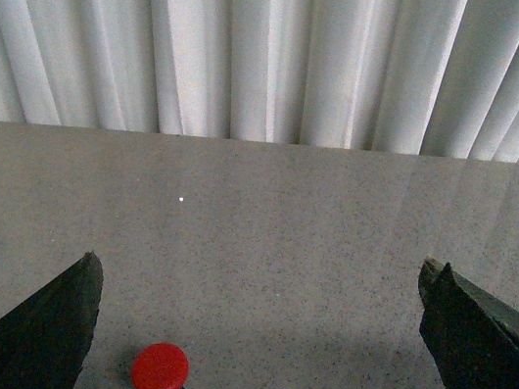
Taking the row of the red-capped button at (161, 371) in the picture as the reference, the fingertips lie above it.
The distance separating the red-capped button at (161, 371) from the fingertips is 171mm.
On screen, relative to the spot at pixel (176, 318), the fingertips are higher.
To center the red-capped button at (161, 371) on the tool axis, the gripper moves 46mm left and 148mm down.
